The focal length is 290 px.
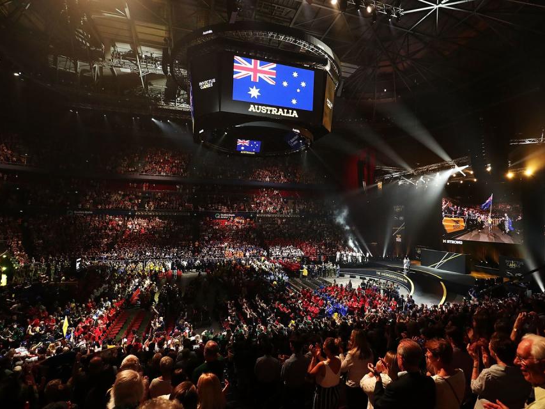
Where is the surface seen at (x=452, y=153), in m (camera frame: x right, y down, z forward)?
(12.60, -3.60, 19.80)

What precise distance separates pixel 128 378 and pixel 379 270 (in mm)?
22723

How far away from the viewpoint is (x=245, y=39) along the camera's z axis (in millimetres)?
9748

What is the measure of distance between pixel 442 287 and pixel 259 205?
19.4m

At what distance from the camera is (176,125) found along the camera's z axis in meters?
31.5

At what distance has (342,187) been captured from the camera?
3313cm

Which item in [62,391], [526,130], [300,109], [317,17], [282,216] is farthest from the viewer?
[282,216]

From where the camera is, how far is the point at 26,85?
2284 centimetres

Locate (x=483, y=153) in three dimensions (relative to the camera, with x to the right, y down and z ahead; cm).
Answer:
(1101, -269, 1473)

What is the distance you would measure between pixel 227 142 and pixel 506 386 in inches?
450

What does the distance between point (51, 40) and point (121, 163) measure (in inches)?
546

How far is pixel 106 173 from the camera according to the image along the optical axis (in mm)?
27747

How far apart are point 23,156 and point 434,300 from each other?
3149 centimetres

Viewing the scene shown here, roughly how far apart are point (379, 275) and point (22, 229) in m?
27.0

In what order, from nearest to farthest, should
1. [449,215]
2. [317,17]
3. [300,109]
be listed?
[300,109]
[317,17]
[449,215]

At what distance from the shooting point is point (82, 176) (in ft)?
90.0

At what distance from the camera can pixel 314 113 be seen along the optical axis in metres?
8.87

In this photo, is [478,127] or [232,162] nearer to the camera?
[478,127]

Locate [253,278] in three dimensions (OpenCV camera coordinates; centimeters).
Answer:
(-111, 441, 1733)

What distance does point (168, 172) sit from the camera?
99.3 feet

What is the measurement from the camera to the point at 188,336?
966cm

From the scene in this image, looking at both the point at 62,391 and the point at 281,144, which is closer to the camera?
the point at 62,391

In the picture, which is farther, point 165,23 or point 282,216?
point 282,216
